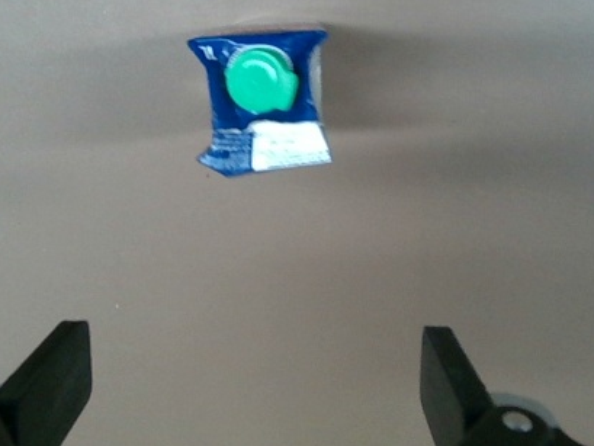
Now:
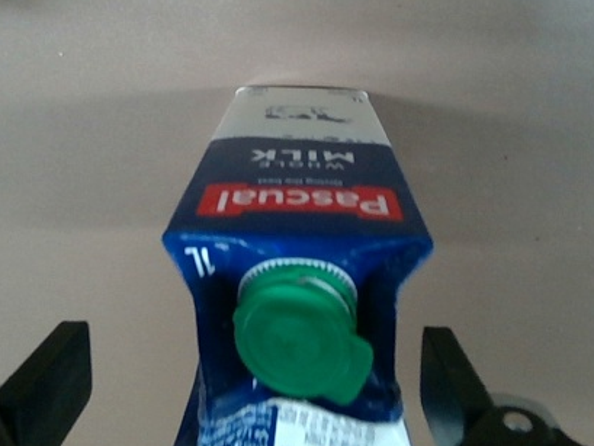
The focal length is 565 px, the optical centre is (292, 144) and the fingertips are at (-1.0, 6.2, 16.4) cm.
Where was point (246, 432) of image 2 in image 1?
[237, 146]
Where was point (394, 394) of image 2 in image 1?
[313, 107]
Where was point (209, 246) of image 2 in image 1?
[212, 44]
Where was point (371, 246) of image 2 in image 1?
[296, 37]
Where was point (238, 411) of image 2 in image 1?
[232, 129]
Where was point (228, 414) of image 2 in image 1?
[227, 128]
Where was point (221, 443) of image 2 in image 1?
[225, 148]
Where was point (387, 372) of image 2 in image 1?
[308, 95]
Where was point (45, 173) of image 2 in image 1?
[99, 99]
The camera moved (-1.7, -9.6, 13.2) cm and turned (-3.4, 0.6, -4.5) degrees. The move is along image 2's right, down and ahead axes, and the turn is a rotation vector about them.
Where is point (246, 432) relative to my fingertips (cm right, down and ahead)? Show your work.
Same point in image 1: (237, 146)
Lens distortion: small
Without the rotation = (237, 146) rotated by (3.4, -0.6, 4.5) degrees = (232, 108)
Shift in y = 108 - 432 = -324 px
Pixels from centre = 108 - 144 = -36 px
Depth = (focal length * move down - pixels from centre * move ahead) / shift = (565 * (-9.6) - (-36) * 13.2) / (-324) = (-5424 - (-475.2)) / (-324) = -4948.8 / (-324) = 15.3 cm
Right of the camera = (x - centre x) * depth / focal length = (246 - 292) * 15.3 / 565 = -1.2 cm
Down from the camera = (y - centre y) * depth / focal length = (432 - 144) * 15.3 / 565 = 7.8 cm
From the fingertips = (right, down, depth) - fingertips = (-1.2, 7.8, 15.3) - (-1.0, 6.2, 16.4) = (-0.2, 1.6, -1.1) cm
Between the fingers? maybe
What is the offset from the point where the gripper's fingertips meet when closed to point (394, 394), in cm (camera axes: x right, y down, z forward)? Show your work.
Same point in image 1: (313, 107)
Lens distortion: small
Without the rotation = (313, 107) rotated by (3.4, -0.6, 4.5) degrees = (311, 75)
Shift in y = 75 - 394 = -319 px
Pixels from centre = 75 - 144 = -69 px
Depth = (focal length * move down - pixels from centre * move ahead) / shift = (565 * (-9.6) - (-69) * 13.2) / (-319) = (-5424 - (-910.8)) / (-319) = -4513.2 / (-319) = 14.1 cm
Right of the camera = (x - centre x) * depth / focal length = (394 - 292) * 14.1 / 565 = 2.5 cm
Down from the camera = (y - centre y) * depth / focal length = (394 - 144) * 14.1 / 565 = 6.2 cm
From the fingertips = (right, down, depth) - fingertips = (2.5, 6.2, 14.1) - (-1.0, 6.2, 16.4) = (3.5, 0.0, -2.3) cm
Between the fingers? maybe
